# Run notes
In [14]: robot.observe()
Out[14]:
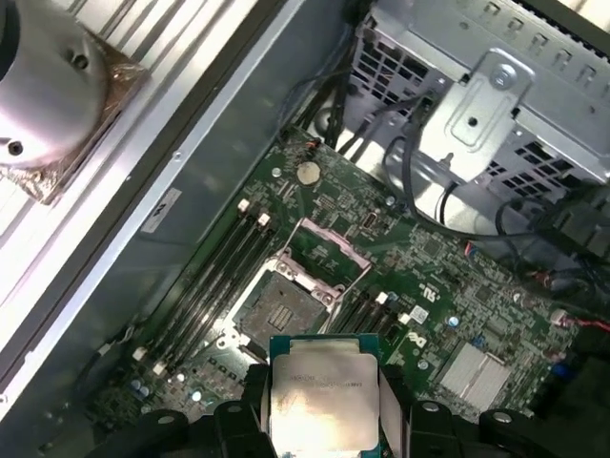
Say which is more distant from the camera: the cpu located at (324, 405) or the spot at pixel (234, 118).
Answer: The spot at pixel (234, 118).
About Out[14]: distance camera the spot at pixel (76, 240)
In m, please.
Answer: Around 0.349 m.
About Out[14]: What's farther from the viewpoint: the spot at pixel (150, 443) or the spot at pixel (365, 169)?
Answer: the spot at pixel (365, 169)
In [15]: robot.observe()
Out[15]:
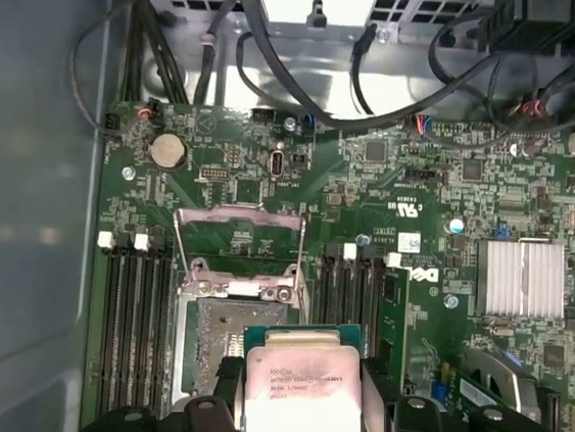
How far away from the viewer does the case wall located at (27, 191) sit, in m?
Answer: Depth: 0.175 m.
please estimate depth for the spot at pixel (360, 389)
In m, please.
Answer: 0.152 m, roughly.
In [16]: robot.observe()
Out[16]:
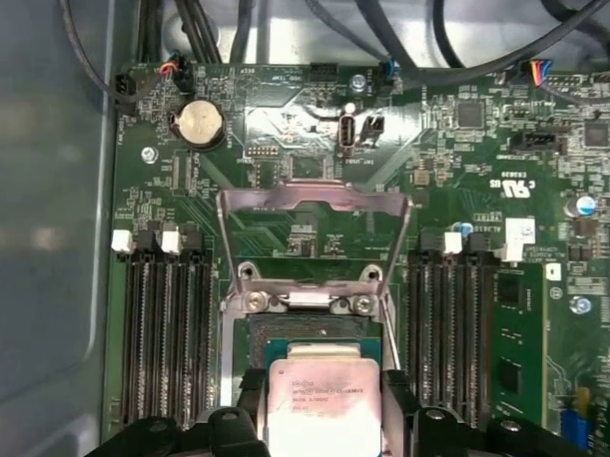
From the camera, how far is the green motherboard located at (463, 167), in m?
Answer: Approximately 0.180 m.
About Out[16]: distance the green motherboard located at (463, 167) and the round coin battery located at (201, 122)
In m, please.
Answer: Around 0.119 m, point to point.
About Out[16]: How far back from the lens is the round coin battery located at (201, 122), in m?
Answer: Close to 0.175 m.
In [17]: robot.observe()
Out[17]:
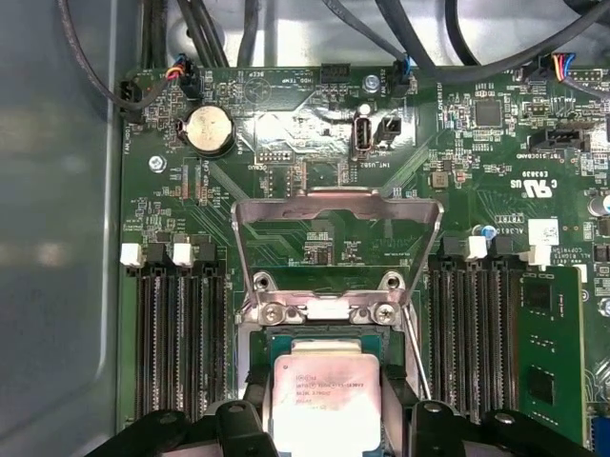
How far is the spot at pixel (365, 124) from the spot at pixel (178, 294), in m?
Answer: The distance is about 0.105 m.
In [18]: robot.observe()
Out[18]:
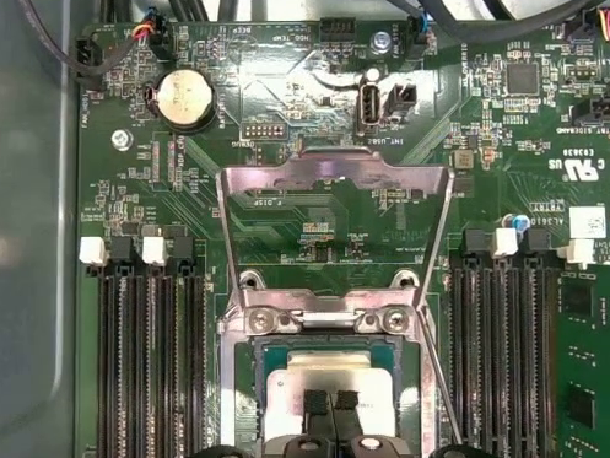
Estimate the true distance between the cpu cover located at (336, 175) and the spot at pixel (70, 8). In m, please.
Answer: Just about 0.113 m.
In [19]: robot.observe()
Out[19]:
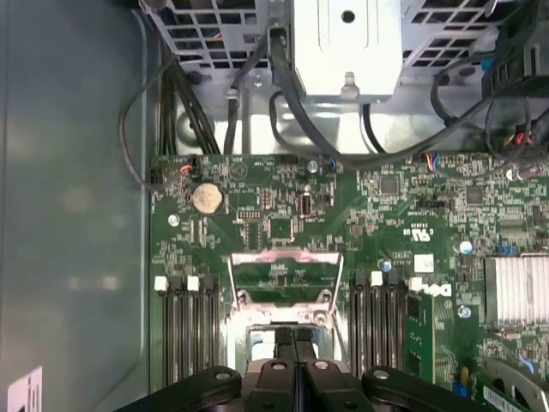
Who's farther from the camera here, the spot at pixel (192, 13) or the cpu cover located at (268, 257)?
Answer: The farther one is the cpu cover located at (268, 257).
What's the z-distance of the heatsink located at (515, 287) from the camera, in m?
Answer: It's roughly 0.217 m from the lens.
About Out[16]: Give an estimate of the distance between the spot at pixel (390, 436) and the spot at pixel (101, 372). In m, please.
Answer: approx 0.125 m
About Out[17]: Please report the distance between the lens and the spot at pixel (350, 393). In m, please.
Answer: The depth is 0.152 m.
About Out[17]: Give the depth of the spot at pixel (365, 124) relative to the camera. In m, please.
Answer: 0.153 m from the camera.
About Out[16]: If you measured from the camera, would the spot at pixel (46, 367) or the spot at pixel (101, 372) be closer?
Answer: Closer: the spot at pixel (46, 367)
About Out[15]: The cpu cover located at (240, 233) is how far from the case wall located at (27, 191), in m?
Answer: Around 0.110 m, point to point.
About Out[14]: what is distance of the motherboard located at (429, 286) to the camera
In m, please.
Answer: Somewhere near 0.320 m.
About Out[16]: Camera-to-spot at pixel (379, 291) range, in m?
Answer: It's about 0.175 m away.
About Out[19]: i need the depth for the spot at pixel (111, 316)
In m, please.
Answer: The camera is 0.182 m from the spot at pixel (111, 316).
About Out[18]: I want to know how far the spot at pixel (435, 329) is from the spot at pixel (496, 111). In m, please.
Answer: 0.082 m
